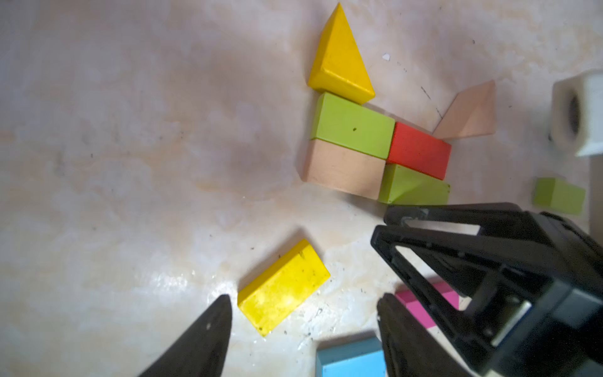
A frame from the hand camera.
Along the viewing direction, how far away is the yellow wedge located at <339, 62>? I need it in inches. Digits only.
5.2

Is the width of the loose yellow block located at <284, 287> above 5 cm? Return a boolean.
False

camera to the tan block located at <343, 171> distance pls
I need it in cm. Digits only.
15.3

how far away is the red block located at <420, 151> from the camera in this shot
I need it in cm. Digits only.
17.1

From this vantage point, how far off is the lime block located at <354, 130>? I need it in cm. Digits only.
15.3

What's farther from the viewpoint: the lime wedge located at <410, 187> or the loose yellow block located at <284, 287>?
lime wedge

